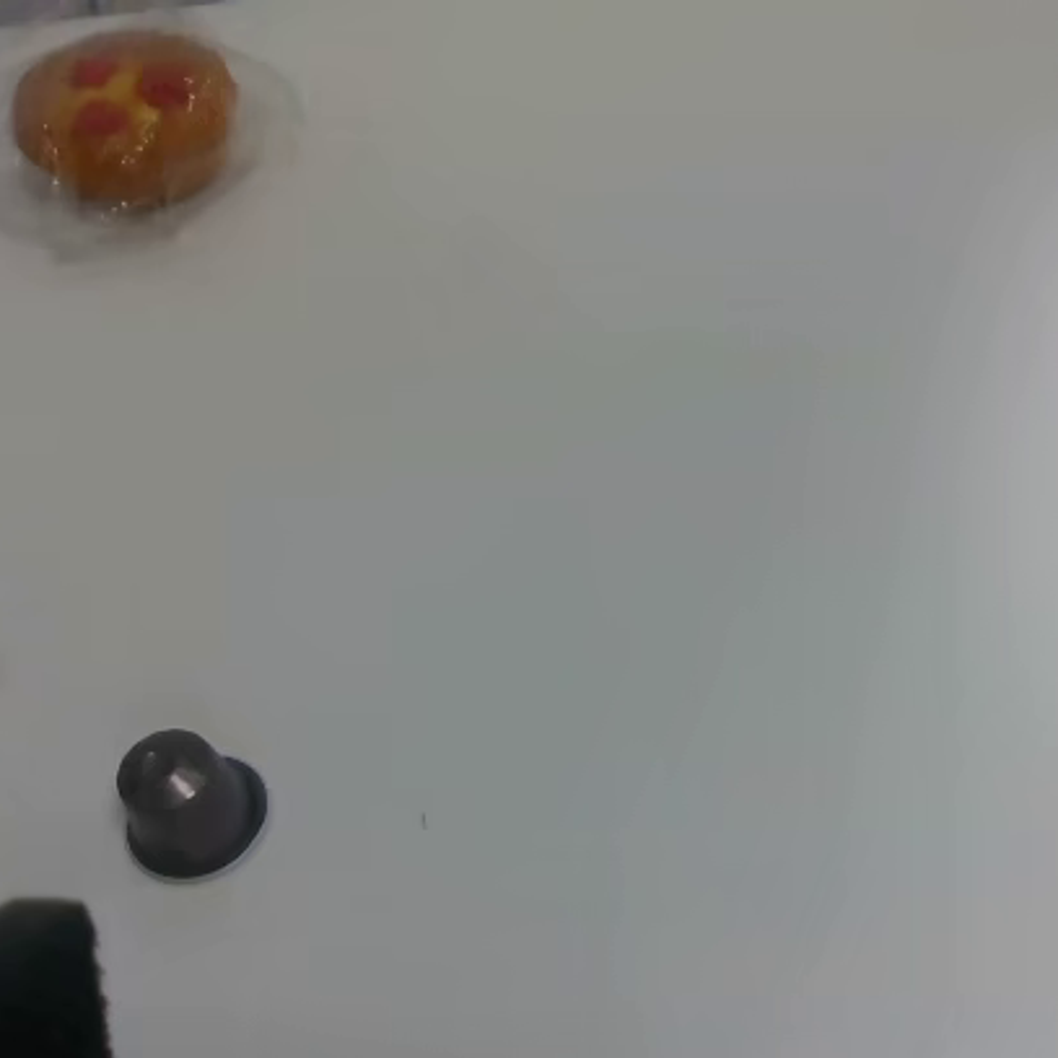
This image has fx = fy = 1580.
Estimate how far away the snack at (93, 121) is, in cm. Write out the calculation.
Actual size ≈ 7.0 cm
Edge pixels: (14, 121), (232, 121)
Size in pixels = 232 − 14 = 218 px
Distance from the camera = focal length × actual size / size in pixels = 1580 × 7.0 / 218 = 50.7 cm
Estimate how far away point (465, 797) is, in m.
0.416
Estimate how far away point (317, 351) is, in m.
0.512
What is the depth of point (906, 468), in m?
0.480
